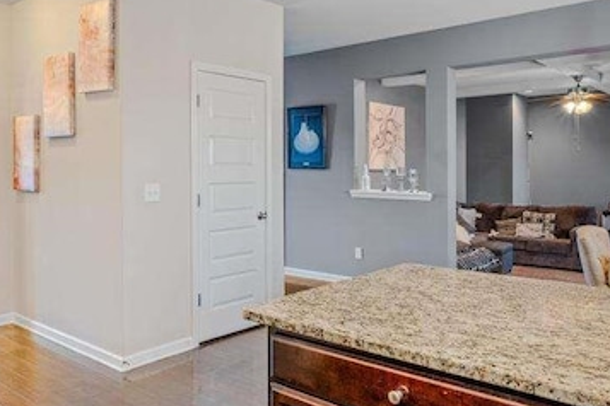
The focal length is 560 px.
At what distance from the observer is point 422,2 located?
4.66 meters

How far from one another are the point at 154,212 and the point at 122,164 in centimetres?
40

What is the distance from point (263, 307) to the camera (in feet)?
5.31

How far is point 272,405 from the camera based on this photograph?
1582mm

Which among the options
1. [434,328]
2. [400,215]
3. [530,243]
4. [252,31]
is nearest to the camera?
[434,328]

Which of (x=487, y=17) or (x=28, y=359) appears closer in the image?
(x=28, y=359)

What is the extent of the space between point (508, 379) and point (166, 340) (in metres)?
3.14

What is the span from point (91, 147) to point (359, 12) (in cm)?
260

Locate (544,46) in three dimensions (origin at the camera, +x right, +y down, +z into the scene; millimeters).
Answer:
(2079, -1364, 4902)

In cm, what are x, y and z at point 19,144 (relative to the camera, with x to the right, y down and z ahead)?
(-225, -47, 440)

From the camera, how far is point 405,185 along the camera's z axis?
690 cm

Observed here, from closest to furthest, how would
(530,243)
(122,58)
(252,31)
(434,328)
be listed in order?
(434,328)
(122,58)
(252,31)
(530,243)

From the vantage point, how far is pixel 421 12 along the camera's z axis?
4959 mm

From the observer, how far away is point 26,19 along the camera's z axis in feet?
14.4

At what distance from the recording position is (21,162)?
4.39 metres

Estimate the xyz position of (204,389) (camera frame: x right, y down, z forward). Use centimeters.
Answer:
(-59, 109, 333)

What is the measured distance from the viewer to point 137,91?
3.64 m

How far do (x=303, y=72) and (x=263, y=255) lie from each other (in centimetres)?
294

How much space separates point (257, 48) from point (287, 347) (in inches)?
135

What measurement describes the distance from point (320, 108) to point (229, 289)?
2.89 m

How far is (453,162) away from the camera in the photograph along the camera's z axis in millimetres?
5566

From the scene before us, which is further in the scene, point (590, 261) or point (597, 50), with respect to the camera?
point (597, 50)

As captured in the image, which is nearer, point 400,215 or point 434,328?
point 434,328
